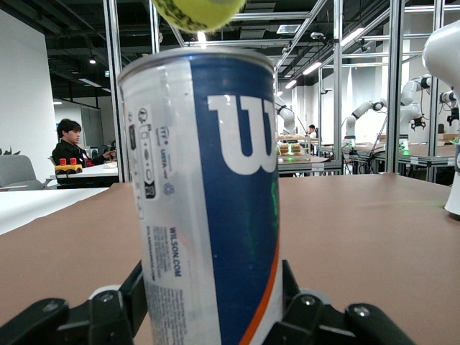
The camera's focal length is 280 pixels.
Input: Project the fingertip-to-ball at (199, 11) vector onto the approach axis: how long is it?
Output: 0.8 centimeters.
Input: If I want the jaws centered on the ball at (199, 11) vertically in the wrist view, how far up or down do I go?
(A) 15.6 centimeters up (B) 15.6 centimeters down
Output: A
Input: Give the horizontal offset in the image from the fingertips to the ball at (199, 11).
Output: 0.8 centimeters to the left.
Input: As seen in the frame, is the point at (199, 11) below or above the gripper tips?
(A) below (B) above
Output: B
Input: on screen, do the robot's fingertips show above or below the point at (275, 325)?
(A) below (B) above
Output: B
